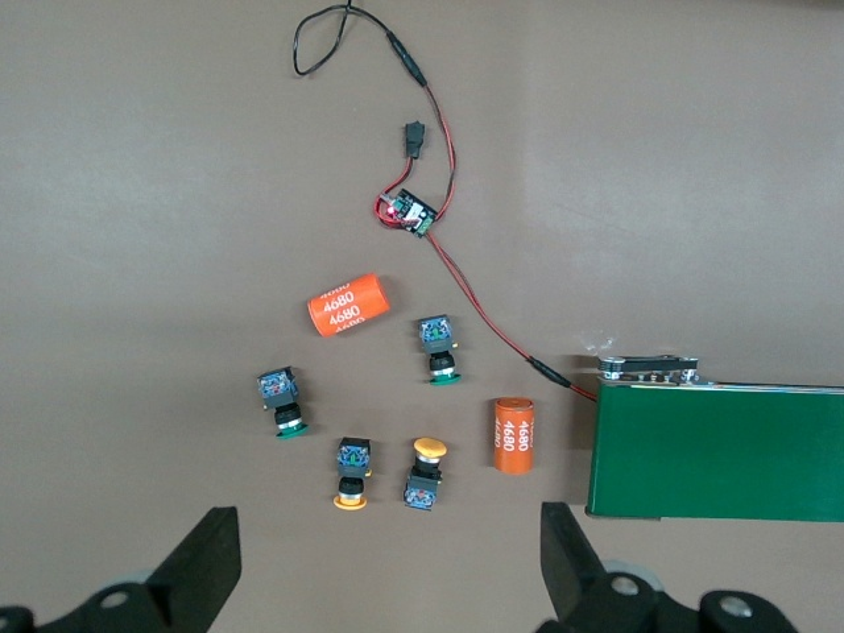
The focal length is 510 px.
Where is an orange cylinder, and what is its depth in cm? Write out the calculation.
Location: (359, 300)
Endpoints: (312, 321), (382, 290)
Span in the image = √((382 − 312)² + (321 − 290)²) = 77 px
Real span ≈ 8.3 cm
Depth = focal length × real span / span in the image = 510 × 8.3 / 77 = 55.0 cm
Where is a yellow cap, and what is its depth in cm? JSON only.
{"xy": [429, 447], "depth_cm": 59.7}
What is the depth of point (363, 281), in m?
0.558
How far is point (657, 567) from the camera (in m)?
0.652
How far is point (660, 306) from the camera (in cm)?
60.6
